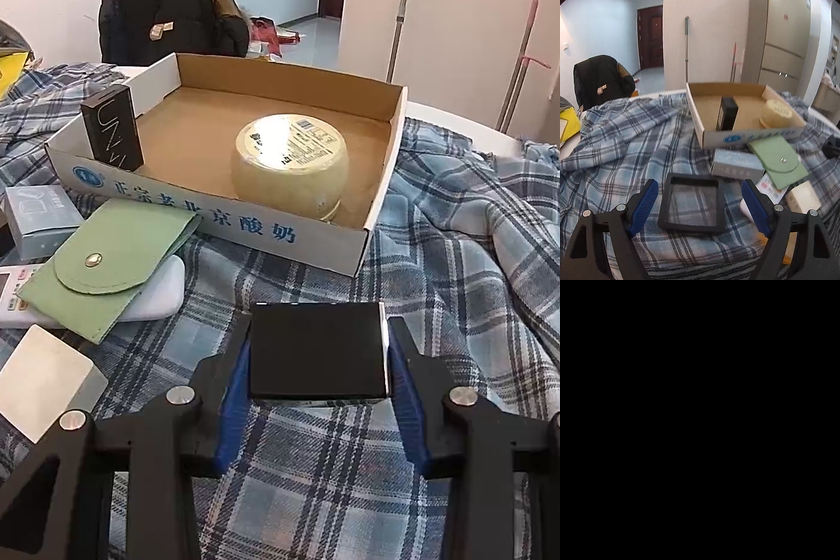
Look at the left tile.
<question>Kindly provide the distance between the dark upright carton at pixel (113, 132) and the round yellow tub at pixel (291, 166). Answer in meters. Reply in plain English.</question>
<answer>The round yellow tub at pixel (291, 166) lies at a distance from the dark upright carton at pixel (113, 132) of about 0.136 m.</answer>
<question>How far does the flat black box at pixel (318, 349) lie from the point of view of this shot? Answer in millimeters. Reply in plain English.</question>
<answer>The z-distance from the camera to the flat black box at pixel (318, 349) is 104 mm.</answer>
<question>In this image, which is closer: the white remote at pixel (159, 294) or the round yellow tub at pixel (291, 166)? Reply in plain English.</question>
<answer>Between the white remote at pixel (159, 294) and the round yellow tub at pixel (291, 166), the one closer to the camera is the white remote.</answer>
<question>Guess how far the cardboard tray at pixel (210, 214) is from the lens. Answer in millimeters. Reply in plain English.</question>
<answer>The cardboard tray at pixel (210, 214) lies at roughly 203 mm from the camera.</answer>
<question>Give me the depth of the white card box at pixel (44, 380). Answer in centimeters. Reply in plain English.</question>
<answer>The white card box at pixel (44, 380) has a depth from the camera of 12.0 cm.</answer>
